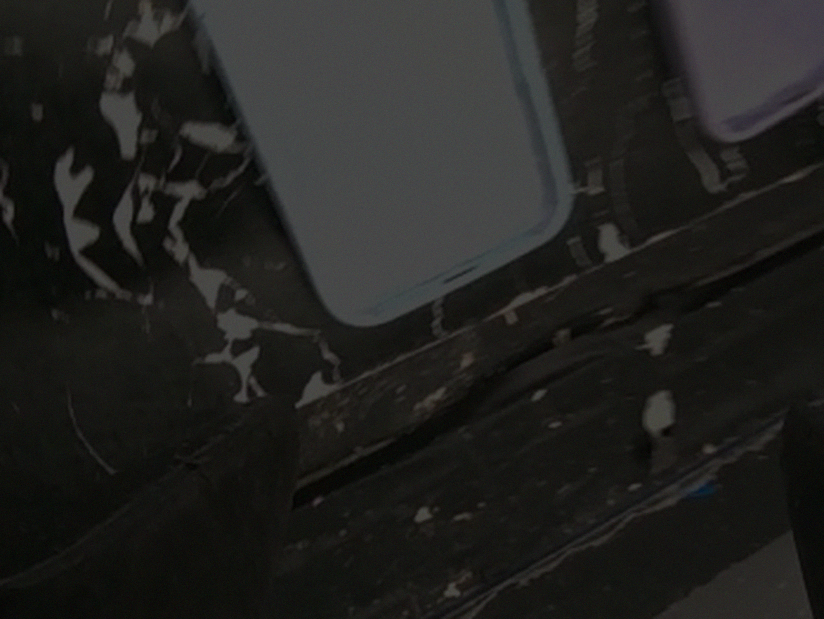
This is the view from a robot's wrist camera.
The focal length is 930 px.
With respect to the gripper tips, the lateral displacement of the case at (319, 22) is 2.1 inches left.
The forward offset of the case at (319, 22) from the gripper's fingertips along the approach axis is 4.5 inches.
